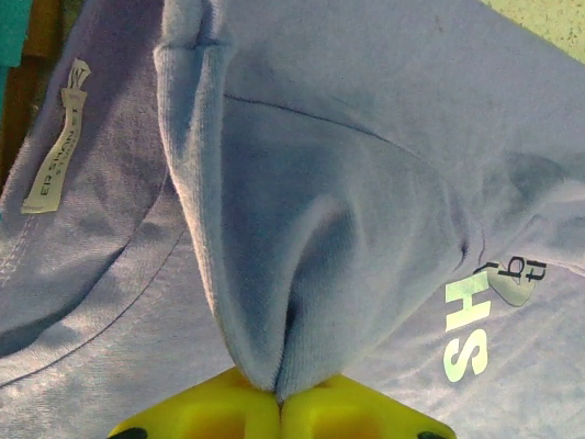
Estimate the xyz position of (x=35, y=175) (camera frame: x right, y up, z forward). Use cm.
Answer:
(-8.0, 1.4, 12.9)

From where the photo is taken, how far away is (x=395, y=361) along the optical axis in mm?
219

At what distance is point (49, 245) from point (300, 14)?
0.118 metres

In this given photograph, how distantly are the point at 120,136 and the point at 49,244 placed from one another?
4.3 centimetres

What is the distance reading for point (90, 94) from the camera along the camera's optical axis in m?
0.137

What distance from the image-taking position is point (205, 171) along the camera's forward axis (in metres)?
0.093

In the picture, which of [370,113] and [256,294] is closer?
[256,294]

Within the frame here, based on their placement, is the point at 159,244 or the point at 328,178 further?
the point at 159,244

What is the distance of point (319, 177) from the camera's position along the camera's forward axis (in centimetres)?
13.2

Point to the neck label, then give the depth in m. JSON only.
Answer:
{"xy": [63, 152], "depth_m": 0.134}

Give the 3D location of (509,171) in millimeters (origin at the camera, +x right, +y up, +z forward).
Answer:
(107, 23, 214)

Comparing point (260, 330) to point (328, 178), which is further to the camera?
point (328, 178)

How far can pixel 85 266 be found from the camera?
0.145 meters

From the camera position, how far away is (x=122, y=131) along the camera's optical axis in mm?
144

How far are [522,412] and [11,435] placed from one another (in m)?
0.284

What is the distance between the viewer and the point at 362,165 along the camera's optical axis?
15.7 cm

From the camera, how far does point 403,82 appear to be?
0.182 metres

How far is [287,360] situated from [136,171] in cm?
9.5
